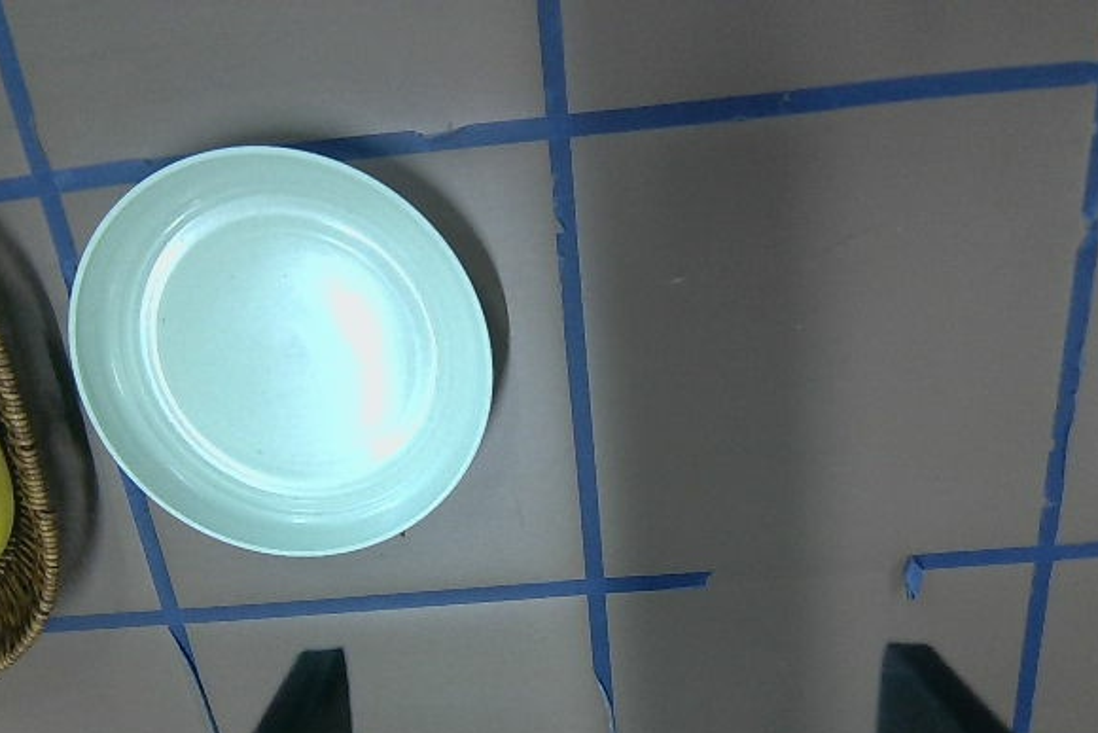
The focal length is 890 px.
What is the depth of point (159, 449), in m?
0.437
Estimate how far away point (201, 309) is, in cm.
41.8
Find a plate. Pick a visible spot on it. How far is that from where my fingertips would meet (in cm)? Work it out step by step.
Where the fingertips would meet: pixel (612, 666), depth ≈ 15.9 cm
Plate: pixel (279, 332), depth ≈ 42.2 cm
Ahead = object depth − fingertip depth = 42.2 − 15.9 = 26.3 cm
Right of the fingertips ≈ -14.0 cm
Down from the fingertips ≈ -9.6 cm
Total distance = √(ahead² + right² + down²) = √(26.3² + (-14.0)² + (-9.6)²) = 31.3 cm
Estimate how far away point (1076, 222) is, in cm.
40.0
